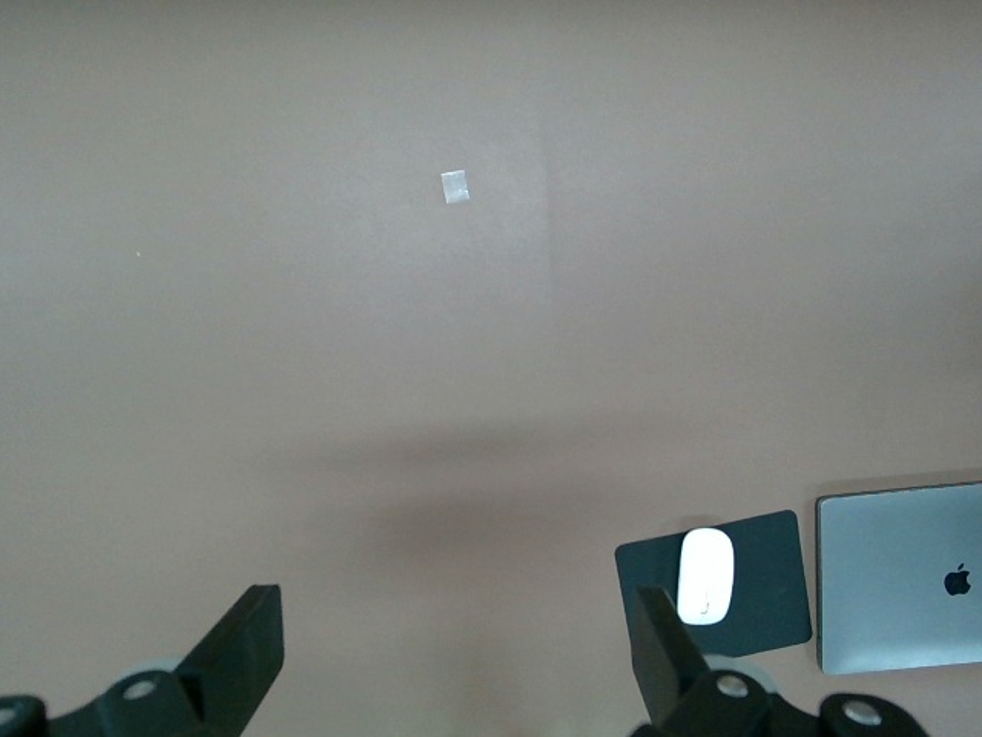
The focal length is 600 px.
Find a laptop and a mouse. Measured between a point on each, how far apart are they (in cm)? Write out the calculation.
Laptop: at (898, 548), depth ≈ 66.1 cm
Mouse: at (703, 598), depth ≈ 65.1 cm
Difference in the image plane ≈ 22.9 cm
Depth difference = 66.1 - 65.1 = 1.0 cm
Total distance = sqrt(difference in the image plane^2 + depth difference^2) = sqrt(22.9^2 + 1.0^2) = 22.9 cm
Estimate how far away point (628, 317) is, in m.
0.622
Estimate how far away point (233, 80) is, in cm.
57.7
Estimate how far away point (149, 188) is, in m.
0.590
